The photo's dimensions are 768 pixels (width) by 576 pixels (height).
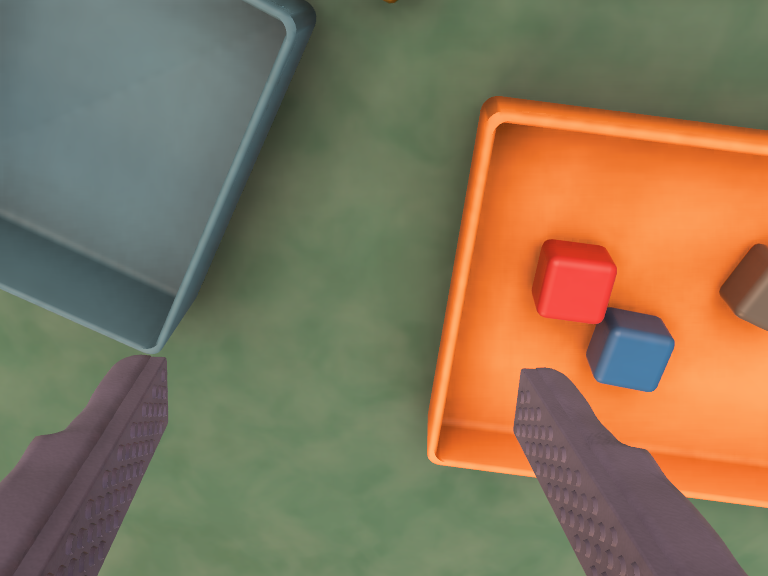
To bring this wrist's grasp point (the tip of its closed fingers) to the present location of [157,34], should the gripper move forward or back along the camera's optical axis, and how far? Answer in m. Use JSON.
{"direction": "forward", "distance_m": 0.176}

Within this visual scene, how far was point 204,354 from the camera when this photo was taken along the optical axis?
0.425 meters

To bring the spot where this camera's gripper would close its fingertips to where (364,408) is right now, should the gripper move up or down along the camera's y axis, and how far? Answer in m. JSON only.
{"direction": "down", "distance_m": 0.049}

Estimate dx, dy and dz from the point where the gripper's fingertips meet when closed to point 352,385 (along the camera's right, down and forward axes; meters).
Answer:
(-0.010, 0.034, 0.262)

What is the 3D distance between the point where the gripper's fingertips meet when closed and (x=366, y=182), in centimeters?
22.1

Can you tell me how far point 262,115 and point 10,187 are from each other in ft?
0.559

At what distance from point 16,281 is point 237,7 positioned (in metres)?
0.171

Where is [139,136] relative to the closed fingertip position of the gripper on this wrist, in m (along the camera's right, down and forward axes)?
(-0.116, -0.103, 0.198)

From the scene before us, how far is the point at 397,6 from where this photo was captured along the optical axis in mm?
333

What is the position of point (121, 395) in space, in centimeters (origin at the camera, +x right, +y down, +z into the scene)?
(-5.1, 2.1, 13.9)

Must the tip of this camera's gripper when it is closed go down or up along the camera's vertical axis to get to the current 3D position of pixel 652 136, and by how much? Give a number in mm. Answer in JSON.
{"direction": "up", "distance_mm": 92}

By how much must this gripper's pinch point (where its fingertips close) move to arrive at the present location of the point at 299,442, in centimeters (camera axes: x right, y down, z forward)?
(-4.5, 7.3, 28.3)

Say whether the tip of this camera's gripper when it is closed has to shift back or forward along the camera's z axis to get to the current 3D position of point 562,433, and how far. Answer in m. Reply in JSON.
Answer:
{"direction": "back", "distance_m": 0.029}

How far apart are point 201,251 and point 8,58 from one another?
141 millimetres

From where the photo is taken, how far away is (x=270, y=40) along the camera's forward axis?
1.114ft

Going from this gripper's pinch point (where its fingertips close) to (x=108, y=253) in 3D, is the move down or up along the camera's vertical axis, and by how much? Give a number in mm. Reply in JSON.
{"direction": "up", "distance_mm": 44}

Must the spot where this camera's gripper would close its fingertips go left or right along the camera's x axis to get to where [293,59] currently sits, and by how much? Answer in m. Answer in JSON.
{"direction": "left", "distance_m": 0.031}

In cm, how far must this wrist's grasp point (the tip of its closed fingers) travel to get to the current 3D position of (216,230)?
19.4

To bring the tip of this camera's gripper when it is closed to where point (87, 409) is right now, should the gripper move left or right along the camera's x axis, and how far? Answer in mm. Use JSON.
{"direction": "left", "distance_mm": 47}

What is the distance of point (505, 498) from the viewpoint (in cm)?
45.9
